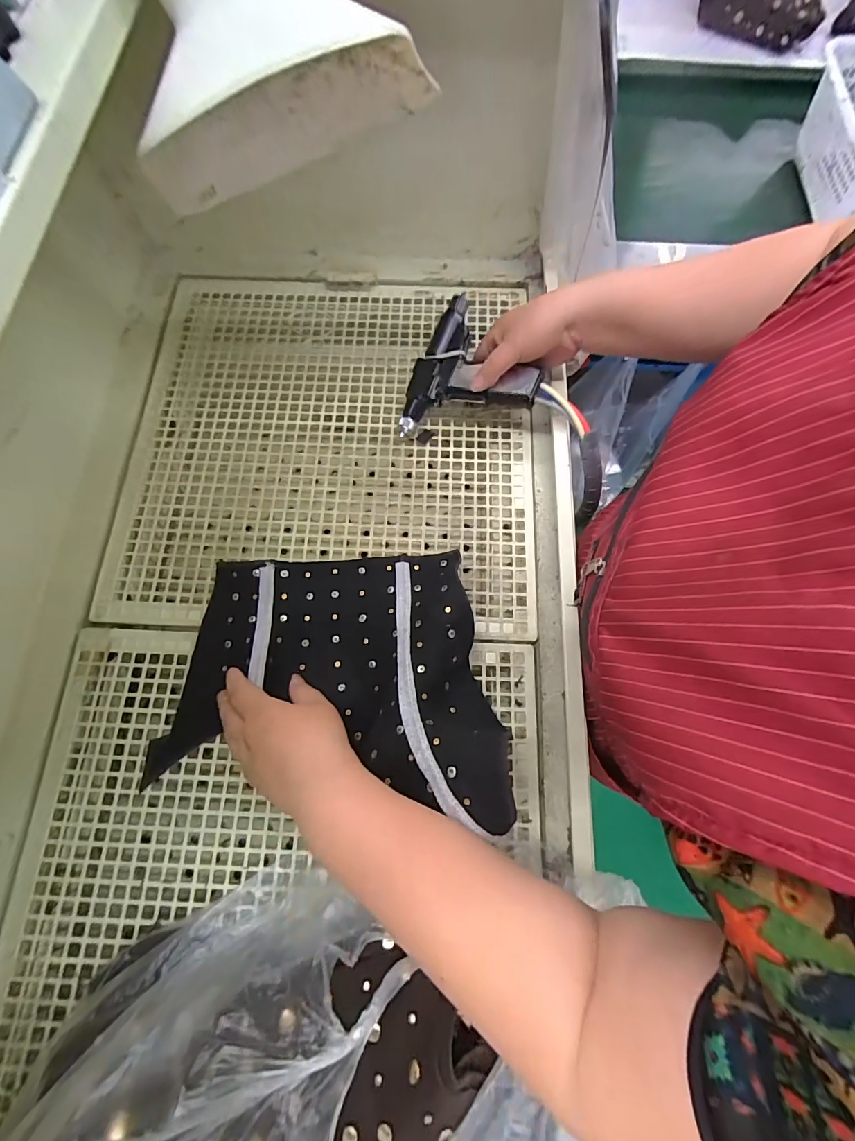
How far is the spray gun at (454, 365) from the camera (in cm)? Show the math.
Opposite edges: (410, 379), (543, 379)
True size: about 14.3 cm
Apparent size = 543 - 410 = 133 px
Focal length: about 420 px
Distance from the camera = focal length * true size / apparent size = 420 * 14.3 / 133 = 45.2 cm
